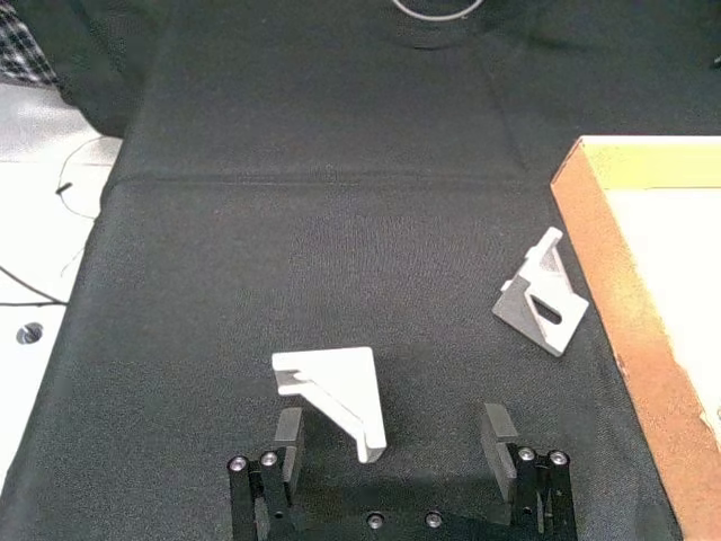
Now find how far the box wall at (597, 282) is from the spot at pixel (616, 202). Answer in millimetres. No need to be exact.

72

Does the spot at pixel (687, 21) lie farther from the camera than the box wall at (597, 282)?

Yes

Find the depth of the spot at pixel (337, 516). Answer in millimetres. No need to be exact.

178

